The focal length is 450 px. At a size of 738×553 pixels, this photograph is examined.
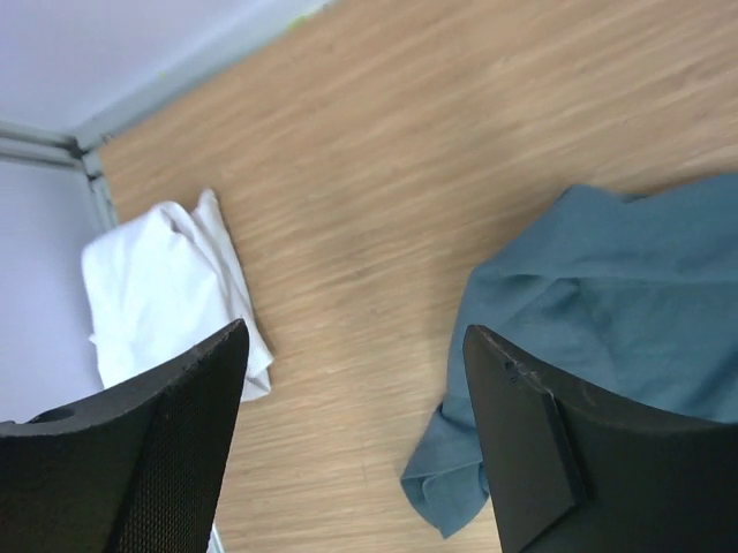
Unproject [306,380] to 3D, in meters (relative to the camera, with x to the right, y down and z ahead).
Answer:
(-0.056, 0.089, 0.397)

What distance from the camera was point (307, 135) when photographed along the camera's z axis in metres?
0.376

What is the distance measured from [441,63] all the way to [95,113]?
0.365 metres

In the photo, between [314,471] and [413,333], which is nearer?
[413,333]

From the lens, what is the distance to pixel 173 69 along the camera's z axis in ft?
1.418

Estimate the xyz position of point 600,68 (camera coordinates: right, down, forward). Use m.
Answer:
(0.152, -0.139, 0.296)

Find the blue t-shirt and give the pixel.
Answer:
(623,301)

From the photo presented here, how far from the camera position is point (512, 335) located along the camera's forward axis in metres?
0.307

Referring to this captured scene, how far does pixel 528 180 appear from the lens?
318 mm

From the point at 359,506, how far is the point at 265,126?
0.339 metres

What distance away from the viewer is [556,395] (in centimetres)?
8.7

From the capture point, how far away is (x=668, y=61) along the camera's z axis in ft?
0.928

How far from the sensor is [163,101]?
44.1cm

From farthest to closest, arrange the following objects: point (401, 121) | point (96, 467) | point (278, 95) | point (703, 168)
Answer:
point (278, 95), point (401, 121), point (703, 168), point (96, 467)

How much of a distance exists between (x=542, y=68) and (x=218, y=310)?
310mm

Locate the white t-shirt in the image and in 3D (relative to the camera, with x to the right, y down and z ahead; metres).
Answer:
(160, 288), at (-0.187, 0.009, 0.402)

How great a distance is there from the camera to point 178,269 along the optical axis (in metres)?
0.381

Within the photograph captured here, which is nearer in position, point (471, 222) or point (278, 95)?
point (471, 222)

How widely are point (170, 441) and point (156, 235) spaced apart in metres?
0.324
